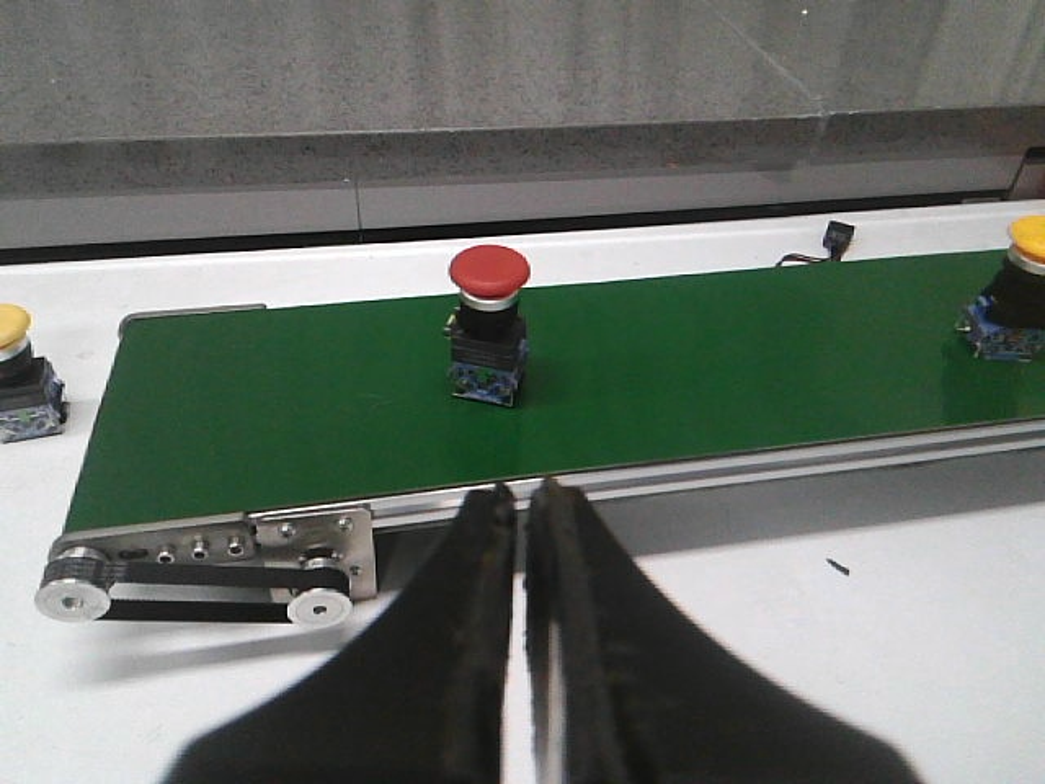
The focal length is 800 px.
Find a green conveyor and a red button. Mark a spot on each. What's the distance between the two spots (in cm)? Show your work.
Green conveyor: pixel (252, 409), depth ≈ 40.3 cm
Red button: pixel (487, 270), depth ≈ 38.3 cm
Gap across the image ≈ 13.6 cm
Depth gap = 40.3 − 38.3 = 2.0 cm
Total distance = √(gap across the image² + depth gap²) = √(13.6² + 2.0²) = 13.7 cm
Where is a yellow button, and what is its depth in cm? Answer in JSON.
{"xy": [17, 319], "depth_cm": 44.3}
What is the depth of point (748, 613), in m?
0.41
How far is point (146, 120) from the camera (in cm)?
58.9
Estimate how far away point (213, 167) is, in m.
0.59
